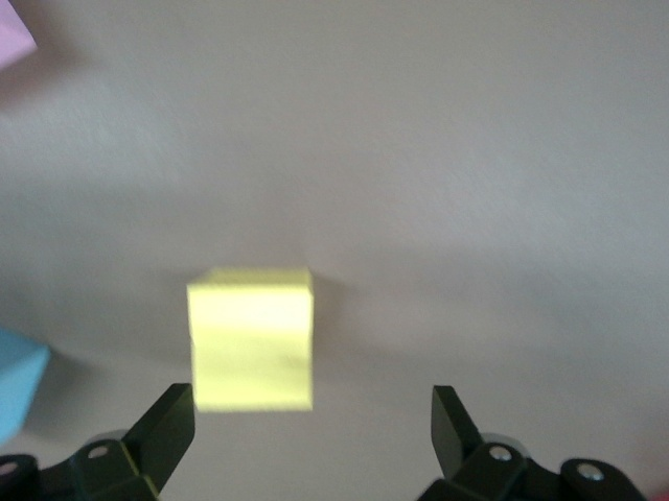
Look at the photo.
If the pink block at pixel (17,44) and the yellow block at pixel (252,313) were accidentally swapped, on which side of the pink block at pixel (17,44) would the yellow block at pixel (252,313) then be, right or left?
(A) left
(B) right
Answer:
(A)
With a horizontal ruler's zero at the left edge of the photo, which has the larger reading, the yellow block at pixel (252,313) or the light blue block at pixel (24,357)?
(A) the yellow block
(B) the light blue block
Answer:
(A)
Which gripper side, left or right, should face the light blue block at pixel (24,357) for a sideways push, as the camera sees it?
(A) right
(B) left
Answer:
(B)
